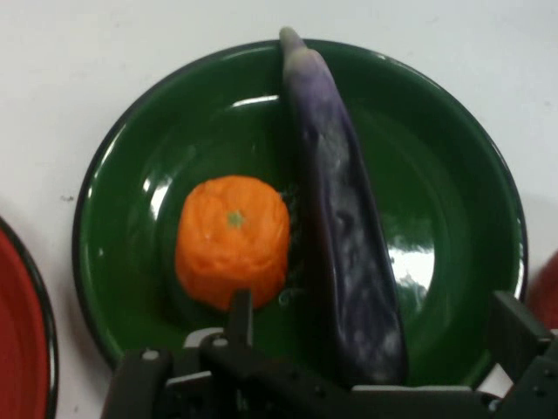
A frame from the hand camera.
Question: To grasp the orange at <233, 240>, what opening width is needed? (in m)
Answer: 0.053 m.

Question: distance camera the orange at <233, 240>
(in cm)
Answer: 23.4 cm.

